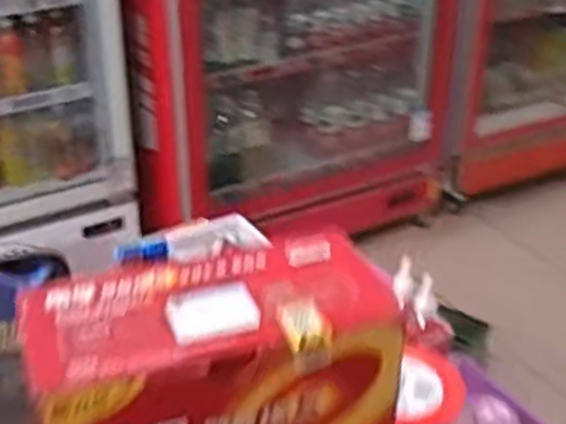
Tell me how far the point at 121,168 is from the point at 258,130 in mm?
487

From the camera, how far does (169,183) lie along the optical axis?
245.1 cm

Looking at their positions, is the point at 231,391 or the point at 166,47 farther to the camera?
the point at 166,47

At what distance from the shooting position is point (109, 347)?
422mm

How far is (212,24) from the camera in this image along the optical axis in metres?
2.51

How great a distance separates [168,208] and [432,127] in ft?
3.13

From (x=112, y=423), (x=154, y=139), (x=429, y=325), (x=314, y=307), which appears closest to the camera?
(x=112, y=423)

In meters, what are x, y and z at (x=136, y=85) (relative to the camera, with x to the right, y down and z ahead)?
(-0.409, -0.353, 2.425)

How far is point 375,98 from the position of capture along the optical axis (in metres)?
2.83

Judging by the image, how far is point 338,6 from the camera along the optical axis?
2.67 meters

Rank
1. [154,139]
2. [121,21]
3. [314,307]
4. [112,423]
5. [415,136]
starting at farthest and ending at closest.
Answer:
1. [415,136]
2. [154,139]
3. [121,21]
4. [314,307]
5. [112,423]

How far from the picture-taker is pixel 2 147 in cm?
246.4

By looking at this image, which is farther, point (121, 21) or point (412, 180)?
point (412, 180)

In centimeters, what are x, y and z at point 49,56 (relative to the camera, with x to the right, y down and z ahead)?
(-67.5, -44.8, 249.8)

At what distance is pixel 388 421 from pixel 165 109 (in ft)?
6.78

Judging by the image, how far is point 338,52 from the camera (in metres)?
2.73

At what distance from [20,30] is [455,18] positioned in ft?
4.38

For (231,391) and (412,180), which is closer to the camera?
(231,391)

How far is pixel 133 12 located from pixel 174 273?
6.876 feet

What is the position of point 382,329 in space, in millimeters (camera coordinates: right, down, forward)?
(50, 60, 444)

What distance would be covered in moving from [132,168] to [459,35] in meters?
1.14

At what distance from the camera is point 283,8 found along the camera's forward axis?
8.547ft

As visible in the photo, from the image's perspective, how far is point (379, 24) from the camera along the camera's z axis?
8.932ft
